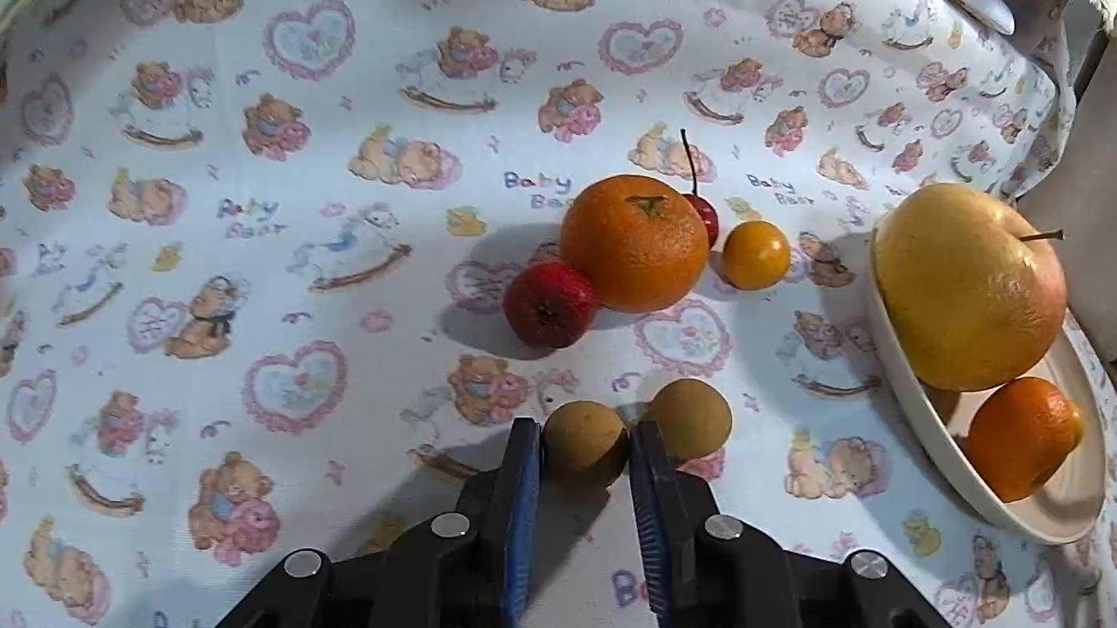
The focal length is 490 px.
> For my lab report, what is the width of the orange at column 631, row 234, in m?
0.048 meters
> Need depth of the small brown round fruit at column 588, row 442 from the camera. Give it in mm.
117 millimeters
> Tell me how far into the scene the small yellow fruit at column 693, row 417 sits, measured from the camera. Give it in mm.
128 millimeters
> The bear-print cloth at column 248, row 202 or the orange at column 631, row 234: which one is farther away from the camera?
The bear-print cloth
